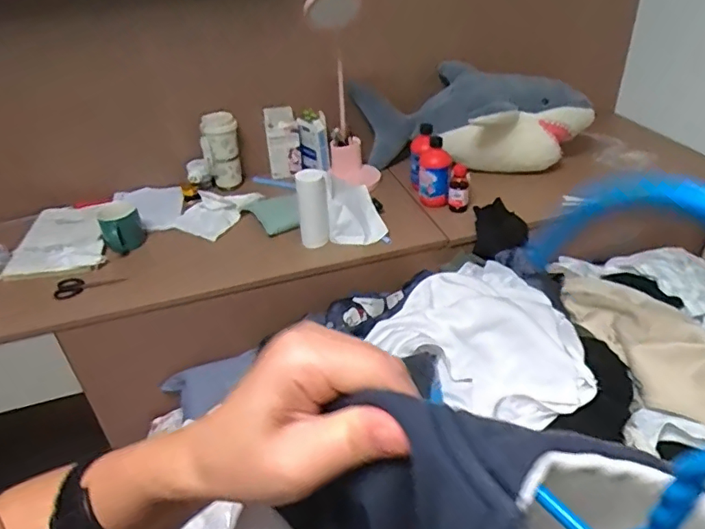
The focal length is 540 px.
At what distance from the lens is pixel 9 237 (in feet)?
4.233

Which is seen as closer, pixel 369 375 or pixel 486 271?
pixel 369 375

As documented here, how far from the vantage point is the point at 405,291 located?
1.035 meters

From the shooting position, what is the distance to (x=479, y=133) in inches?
51.68

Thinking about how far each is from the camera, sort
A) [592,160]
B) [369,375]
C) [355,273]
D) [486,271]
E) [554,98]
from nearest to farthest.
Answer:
[369,375]
[486,271]
[355,273]
[554,98]
[592,160]

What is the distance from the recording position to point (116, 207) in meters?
1.145

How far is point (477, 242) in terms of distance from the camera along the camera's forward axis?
3.917ft

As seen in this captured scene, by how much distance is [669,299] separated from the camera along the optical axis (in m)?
1.150

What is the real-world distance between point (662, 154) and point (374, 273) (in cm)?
88.8

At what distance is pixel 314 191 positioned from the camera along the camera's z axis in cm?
112.2

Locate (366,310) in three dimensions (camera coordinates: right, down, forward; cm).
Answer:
(2.8, 9.3, 111.1)

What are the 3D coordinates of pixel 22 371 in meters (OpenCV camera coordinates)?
(-0.632, 0.204, 1.041)

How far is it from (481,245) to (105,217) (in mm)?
817

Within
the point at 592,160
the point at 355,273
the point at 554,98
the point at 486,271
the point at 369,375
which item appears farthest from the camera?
the point at 592,160

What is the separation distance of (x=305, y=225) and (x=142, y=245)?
1.170ft

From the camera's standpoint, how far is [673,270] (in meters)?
1.214

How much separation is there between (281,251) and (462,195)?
426 mm

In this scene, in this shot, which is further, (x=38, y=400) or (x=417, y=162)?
(x=417, y=162)

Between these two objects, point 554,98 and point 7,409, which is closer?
point 7,409

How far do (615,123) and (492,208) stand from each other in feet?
2.012

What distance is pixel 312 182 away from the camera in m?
1.116

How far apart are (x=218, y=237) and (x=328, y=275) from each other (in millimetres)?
272

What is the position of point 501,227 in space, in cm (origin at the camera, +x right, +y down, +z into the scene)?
(33.9, -8.3, 123.1)
